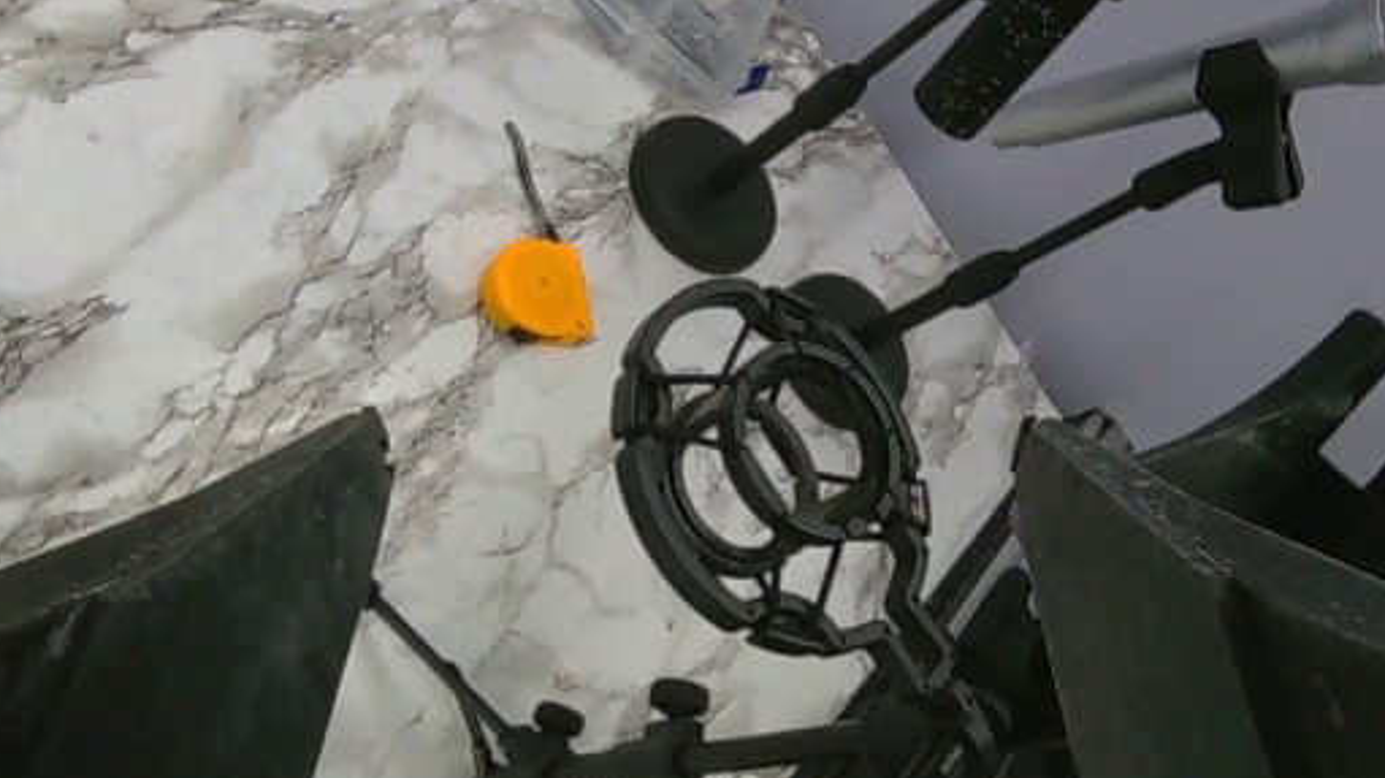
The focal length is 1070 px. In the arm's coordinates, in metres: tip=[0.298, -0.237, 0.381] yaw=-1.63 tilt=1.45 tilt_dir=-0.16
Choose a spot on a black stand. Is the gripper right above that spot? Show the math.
Black stand: pixel (1253, 164)
Spot straight below the gripper: (159, 756)
Gap right in the image ≈ 0.350 m
Gap up in the image ≈ 0.253 m
Image right, in the arm's axes = (cos(yaw), sin(yaw)) = (cos(-1.63), sin(-1.63)) = (-0.059, -0.998)
Image up, in the arm's axes = (-sin(yaw), cos(yaw)) = (0.998, -0.059)
Move = gap right × image right + gap up × image up = 0.350 × (-0.059, -0.998) + 0.253 × (0.998, -0.059) = (0.232, -0.364) m
New position = tip + move = (0.298, -0.237) + (0.232, -0.364) = (0.530, -0.601) m
Distance to move = √(0.232² + (-0.364)²) = 0.432 m
Lined up (within 0.02 m)? 0.432 ≥ 0.02, so no
